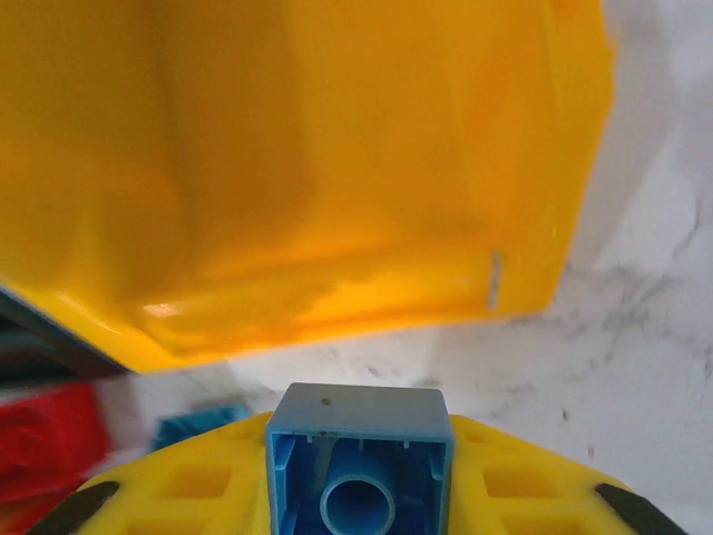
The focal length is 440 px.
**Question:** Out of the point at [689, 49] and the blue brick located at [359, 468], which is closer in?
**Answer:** The blue brick located at [359, 468]

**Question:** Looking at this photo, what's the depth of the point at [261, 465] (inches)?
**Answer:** About 2.8 inches

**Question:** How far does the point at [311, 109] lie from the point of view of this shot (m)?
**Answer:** About 0.147 meters

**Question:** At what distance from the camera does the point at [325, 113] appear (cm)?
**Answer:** About 14.6 centimeters

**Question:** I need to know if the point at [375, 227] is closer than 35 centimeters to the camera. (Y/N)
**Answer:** Y

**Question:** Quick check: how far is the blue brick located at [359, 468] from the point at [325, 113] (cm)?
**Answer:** About 11.2 centimeters

